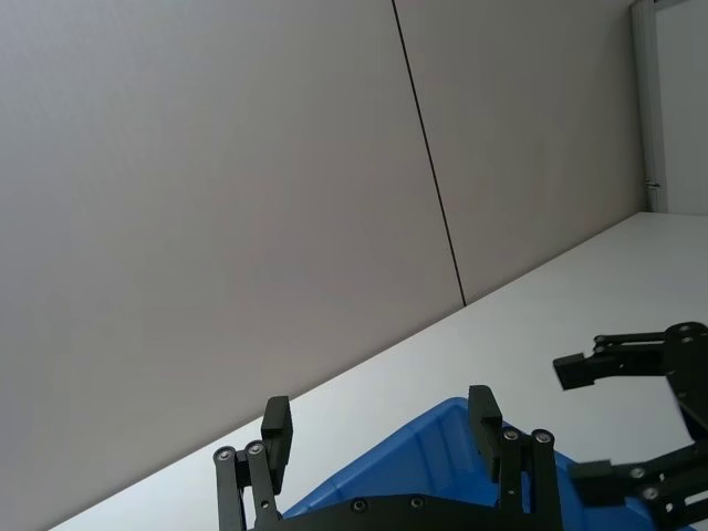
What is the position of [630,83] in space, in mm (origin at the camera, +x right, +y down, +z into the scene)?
(452, -289, 711)

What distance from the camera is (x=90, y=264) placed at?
16.58 inches

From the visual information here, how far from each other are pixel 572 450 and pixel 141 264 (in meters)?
0.43

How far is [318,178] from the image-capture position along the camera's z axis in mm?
518

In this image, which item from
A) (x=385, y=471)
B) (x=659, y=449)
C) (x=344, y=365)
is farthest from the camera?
(x=344, y=365)

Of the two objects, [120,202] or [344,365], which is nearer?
[120,202]

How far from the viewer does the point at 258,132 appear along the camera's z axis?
47.9 cm

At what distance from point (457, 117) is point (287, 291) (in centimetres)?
32.6

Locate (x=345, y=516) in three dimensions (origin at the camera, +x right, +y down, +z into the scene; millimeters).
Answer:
(-3, 67, 113)

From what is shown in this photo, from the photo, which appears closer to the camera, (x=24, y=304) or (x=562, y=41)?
(x=24, y=304)

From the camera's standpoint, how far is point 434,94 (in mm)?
571

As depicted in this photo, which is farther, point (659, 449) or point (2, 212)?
point (2, 212)

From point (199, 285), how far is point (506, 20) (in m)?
0.53

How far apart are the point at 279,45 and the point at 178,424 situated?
1.417 ft

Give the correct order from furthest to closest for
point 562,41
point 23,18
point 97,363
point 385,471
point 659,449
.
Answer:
point 562,41, point 97,363, point 23,18, point 659,449, point 385,471

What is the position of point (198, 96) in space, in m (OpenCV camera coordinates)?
(-0.162, -0.167, 0.446)

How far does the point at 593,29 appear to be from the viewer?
2.168 ft

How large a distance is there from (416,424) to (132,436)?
0.32 m

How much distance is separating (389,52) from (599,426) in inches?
18.23

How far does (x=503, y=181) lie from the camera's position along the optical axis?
0.64 meters

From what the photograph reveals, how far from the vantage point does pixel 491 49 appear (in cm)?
59.4

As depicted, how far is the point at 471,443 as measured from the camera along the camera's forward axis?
347 millimetres

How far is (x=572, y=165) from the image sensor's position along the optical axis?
2.273 feet
